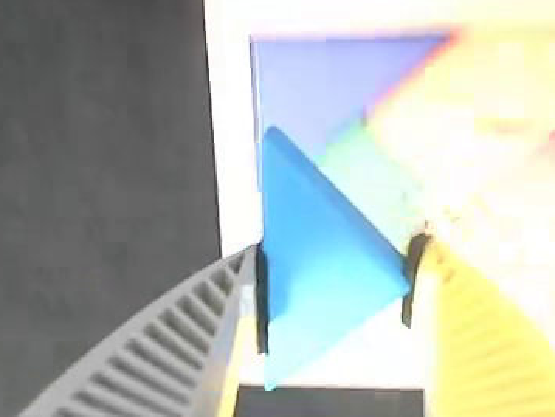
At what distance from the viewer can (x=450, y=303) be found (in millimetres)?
117

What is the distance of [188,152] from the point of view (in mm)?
209

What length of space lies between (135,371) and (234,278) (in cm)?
2.9

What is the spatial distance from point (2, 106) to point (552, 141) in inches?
6.25

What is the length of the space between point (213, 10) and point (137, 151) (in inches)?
1.97

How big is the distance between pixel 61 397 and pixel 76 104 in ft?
0.42

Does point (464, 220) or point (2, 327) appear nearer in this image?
point (464, 220)

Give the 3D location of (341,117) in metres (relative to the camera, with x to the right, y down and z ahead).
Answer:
(0.018, -0.026, 0.195)

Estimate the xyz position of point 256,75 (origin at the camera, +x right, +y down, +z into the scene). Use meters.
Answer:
(-0.006, -0.037, 0.194)

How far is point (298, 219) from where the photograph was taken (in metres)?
0.13

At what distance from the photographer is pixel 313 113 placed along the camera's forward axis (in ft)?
0.64

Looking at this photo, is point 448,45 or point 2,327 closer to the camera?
point 448,45

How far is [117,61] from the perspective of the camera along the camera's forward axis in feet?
0.66

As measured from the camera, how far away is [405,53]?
0.18 metres

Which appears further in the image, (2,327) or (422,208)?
(2,327)

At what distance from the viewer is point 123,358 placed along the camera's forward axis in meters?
0.10

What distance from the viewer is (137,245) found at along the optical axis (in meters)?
0.23

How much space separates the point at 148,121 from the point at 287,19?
5.2cm

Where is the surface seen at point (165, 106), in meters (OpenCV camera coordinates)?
(-0.032, -0.030, 0.204)

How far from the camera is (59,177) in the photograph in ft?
0.72

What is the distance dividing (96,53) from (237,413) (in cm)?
13.1
